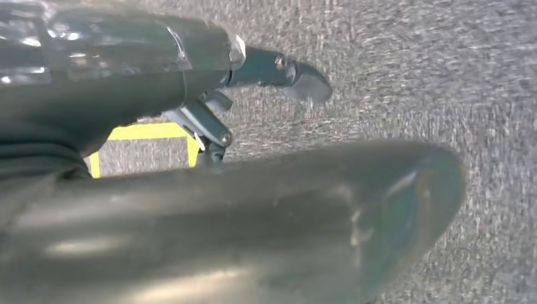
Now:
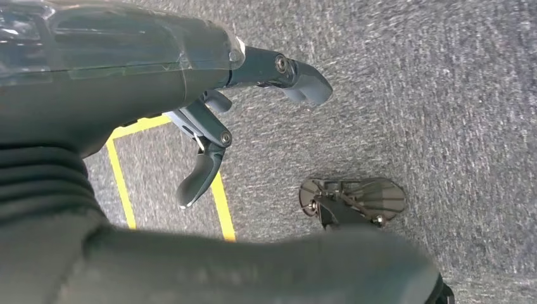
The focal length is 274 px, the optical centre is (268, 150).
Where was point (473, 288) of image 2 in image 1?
out of view
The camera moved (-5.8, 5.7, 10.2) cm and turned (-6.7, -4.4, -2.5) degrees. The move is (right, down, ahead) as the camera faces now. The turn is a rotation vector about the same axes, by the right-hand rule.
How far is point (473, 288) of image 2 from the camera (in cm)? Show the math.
Same point in image 1: out of view, so can't triangulate
Depth: about 53.7 cm
